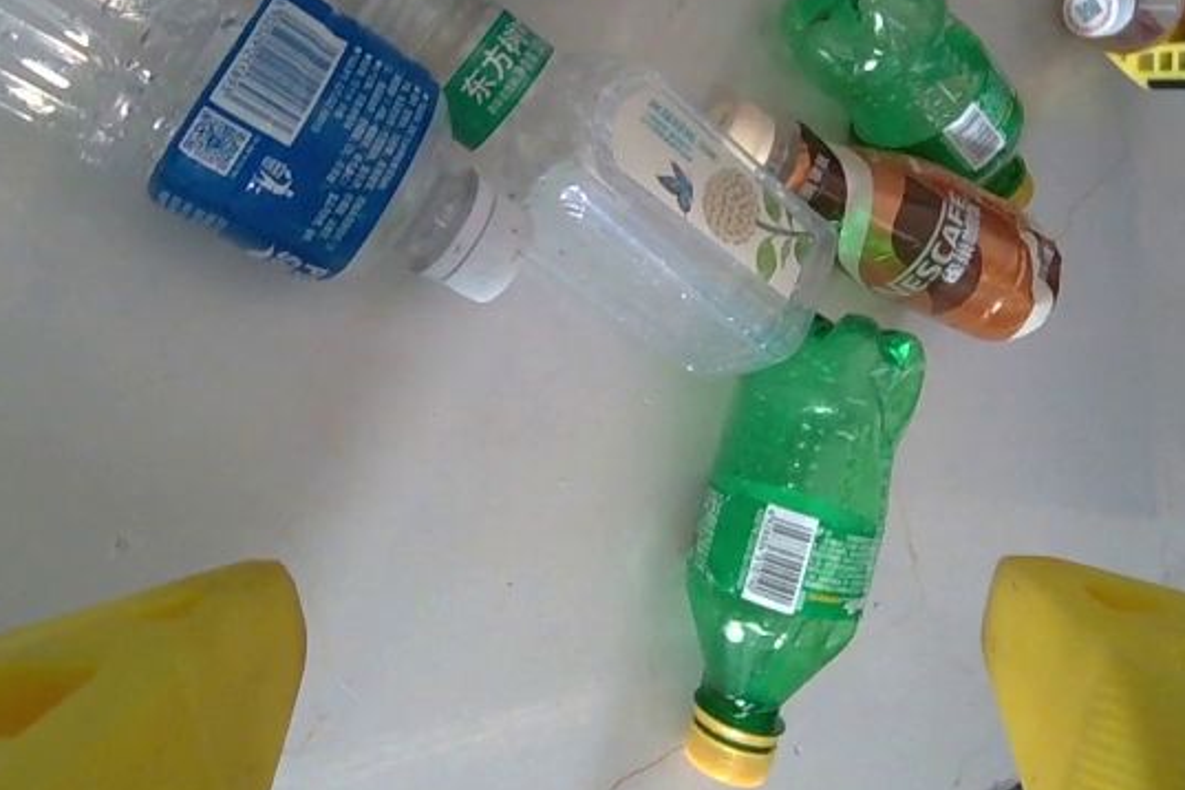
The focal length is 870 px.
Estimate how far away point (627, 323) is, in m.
0.292
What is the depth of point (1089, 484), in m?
0.477
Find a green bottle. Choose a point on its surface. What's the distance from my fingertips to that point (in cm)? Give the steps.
Where the fingertips would meet: pixel (642, 604), depth ≈ 9.4 cm
Green bottle: pixel (795, 502), depth ≈ 27.6 cm
Forward = object depth - fingertip depth = 27.6 - 9.4 = 18.2 cm
Right of the fingertips ≈ 5.2 cm
Down from the fingertips ≈ 3.5 cm
Total distance = √(forward² + right² + down²) = √(18.2² + 5.2² + 3.5²) = 19.2 cm
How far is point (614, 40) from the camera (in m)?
0.320
